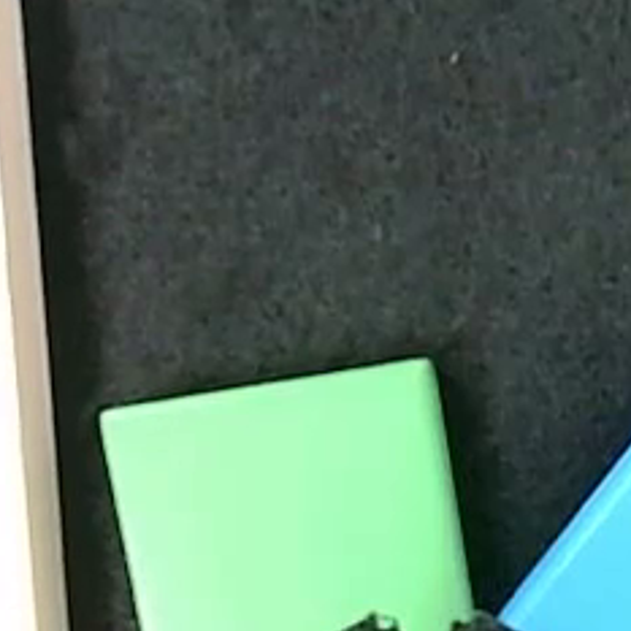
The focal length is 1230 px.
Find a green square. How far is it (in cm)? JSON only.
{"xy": [288, 513], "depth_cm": 13.5}
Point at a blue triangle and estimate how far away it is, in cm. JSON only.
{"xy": [618, 599], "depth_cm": 13.5}
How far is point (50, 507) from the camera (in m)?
0.14
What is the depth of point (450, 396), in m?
0.14
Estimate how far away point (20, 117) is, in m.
0.14
